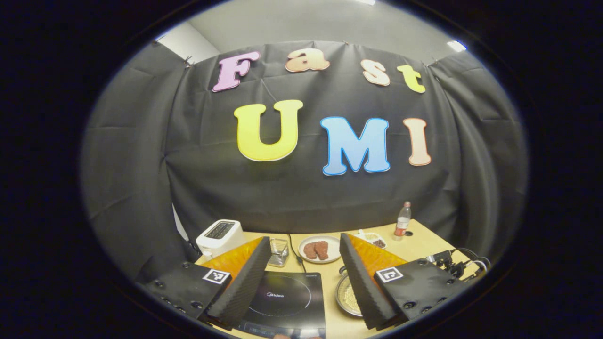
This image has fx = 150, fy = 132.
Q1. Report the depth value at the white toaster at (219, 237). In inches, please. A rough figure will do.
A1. 19

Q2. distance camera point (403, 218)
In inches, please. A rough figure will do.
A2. 22

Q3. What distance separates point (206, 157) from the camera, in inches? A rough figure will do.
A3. 27

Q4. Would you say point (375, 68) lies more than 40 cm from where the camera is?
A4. Yes.

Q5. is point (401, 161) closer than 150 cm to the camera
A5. Yes.

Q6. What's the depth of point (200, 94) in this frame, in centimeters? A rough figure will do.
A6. 66

